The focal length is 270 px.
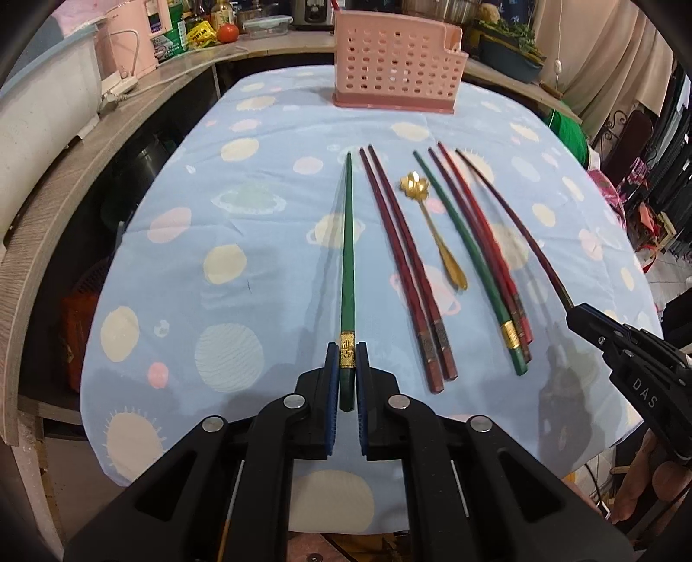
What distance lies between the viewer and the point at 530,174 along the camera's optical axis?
0.868 ft

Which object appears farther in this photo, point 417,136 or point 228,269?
point 417,136

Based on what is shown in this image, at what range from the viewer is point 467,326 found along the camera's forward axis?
0.553 ft

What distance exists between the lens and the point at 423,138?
277mm

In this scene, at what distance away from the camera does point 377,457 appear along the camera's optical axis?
62 millimetres

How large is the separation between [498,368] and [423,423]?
12.5 centimetres

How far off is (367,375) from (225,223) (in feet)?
0.576

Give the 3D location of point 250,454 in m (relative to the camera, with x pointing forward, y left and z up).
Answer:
(0.050, 0.023, -0.041)

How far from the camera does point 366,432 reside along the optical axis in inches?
2.60

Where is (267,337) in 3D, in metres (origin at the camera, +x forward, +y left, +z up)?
(0.159, 0.050, -0.036)

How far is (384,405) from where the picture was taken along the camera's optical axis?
7.3 centimetres

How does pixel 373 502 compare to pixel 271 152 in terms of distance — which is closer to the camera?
pixel 373 502

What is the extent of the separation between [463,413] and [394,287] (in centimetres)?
9.7

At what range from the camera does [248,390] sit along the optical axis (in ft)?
0.468

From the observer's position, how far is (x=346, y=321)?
135 mm

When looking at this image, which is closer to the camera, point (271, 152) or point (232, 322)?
point (232, 322)

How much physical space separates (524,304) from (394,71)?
32.2 cm

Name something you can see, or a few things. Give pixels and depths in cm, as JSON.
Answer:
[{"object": "pink holder", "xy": [396, 74], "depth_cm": 27.1}]
